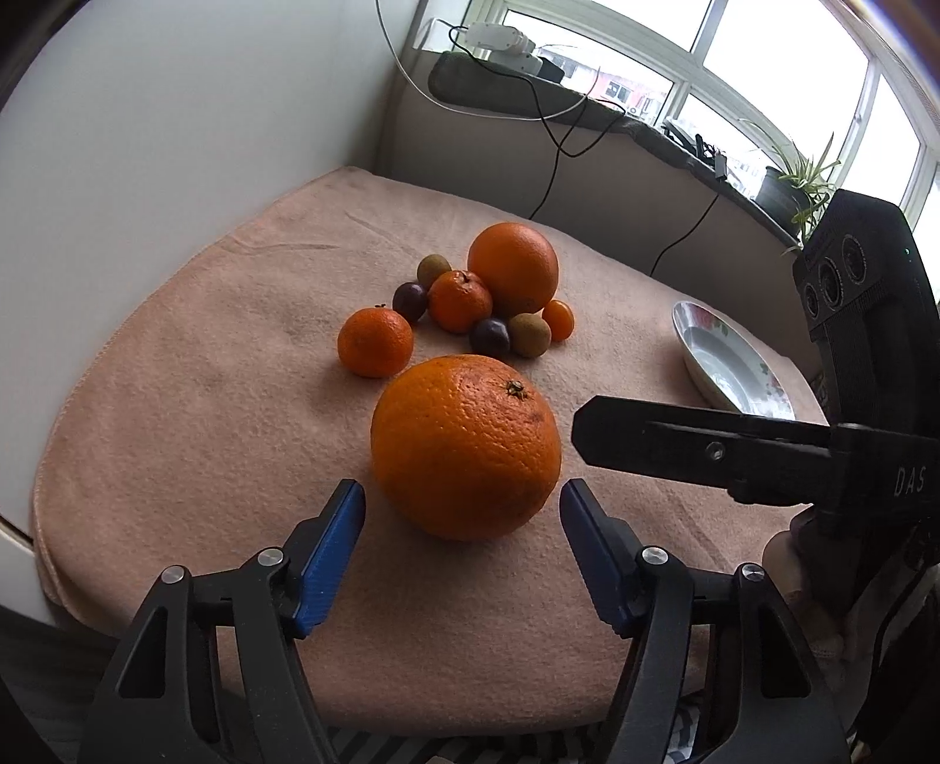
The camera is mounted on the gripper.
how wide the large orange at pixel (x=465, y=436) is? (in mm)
65 mm
